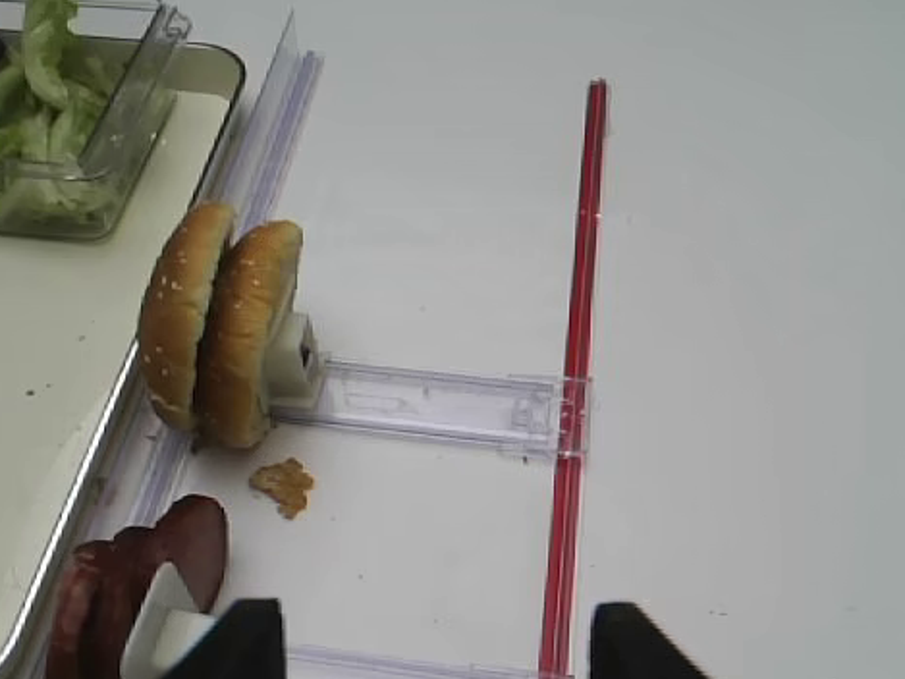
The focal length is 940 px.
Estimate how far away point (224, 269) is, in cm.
34.8
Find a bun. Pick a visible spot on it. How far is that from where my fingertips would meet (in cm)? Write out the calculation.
Where the fingertips would meet: pixel (438, 675), depth ≈ 11.9 cm
Bun: pixel (178, 294), depth ≈ 32.0 cm
Ahead = object depth − fingertip depth = 32.0 − 11.9 = 20.1 cm
Right of the fingertips ≈ -8.8 cm
Down from the fingertips ≈ -7.4 cm
Total distance = √(ahead² + right² + down²) = √(20.1² + (-8.8)² + (-7.4)²) = 23.2 cm
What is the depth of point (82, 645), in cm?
29.2
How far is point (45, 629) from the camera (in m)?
0.347
